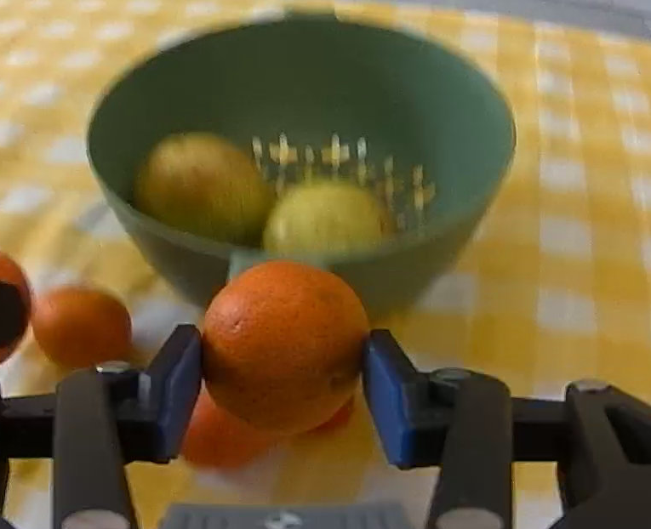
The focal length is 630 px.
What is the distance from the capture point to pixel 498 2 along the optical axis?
1.523 m

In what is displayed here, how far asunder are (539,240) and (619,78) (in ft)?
0.719

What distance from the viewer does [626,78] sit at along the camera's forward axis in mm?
464

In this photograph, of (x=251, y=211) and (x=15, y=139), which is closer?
(x=251, y=211)

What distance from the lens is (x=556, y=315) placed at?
0.300 m

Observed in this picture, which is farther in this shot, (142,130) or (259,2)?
(259,2)

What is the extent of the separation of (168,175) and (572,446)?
238mm

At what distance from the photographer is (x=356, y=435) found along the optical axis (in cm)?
25.7

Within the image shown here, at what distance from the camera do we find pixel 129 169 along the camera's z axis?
29.5 cm

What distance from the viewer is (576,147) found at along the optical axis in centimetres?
39.5

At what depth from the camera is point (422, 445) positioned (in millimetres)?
97

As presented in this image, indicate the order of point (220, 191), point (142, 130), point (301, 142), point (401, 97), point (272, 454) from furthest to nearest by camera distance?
1. point (301, 142)
2. point (401, 97)
3. point (142, 130)
4. point (220, 191)
5. point (272, 454)

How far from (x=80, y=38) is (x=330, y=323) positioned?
477 mm

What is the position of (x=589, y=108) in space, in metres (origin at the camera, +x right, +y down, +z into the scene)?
(0.194, -0.109, 0.429)

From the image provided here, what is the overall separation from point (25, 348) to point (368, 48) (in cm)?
24.4

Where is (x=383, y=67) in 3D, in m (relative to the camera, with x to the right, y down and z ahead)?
(0.034, -0.111, 0.349)

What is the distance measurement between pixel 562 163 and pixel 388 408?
1.053ft

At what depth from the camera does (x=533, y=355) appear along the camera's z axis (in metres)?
0.282

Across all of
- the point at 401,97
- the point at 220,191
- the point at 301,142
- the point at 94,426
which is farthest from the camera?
the point at 301,142

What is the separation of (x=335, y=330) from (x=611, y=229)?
26.3 cm

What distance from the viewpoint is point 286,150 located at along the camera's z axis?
0.384 metres

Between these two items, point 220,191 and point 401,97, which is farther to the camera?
point 401,97

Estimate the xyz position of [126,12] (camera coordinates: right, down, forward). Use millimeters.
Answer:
(-186, -234, 544)
